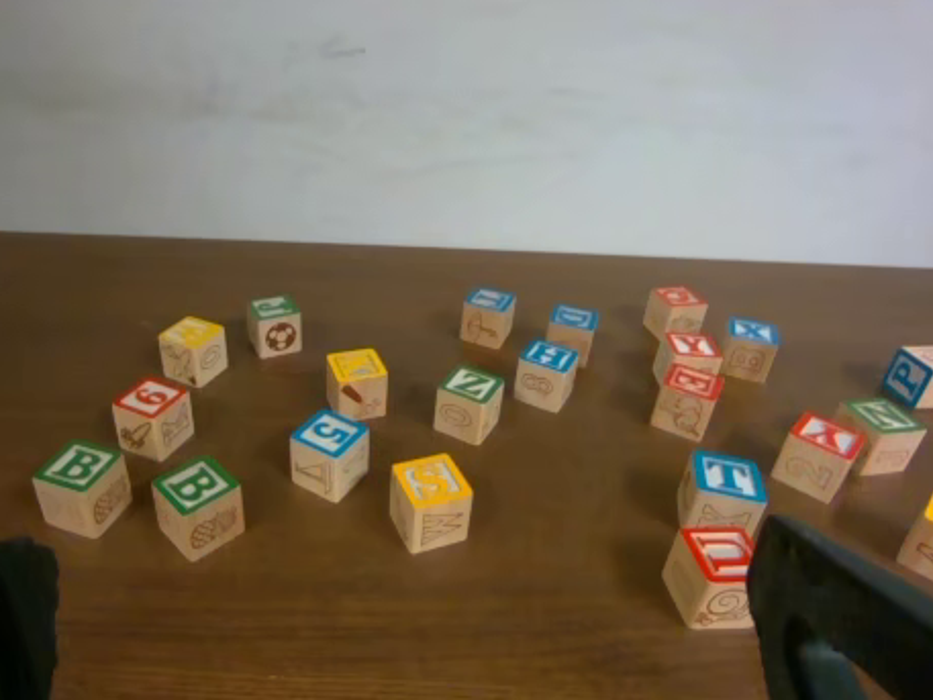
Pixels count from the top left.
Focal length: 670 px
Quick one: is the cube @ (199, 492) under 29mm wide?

No.

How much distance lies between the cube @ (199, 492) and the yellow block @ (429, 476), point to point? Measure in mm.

106

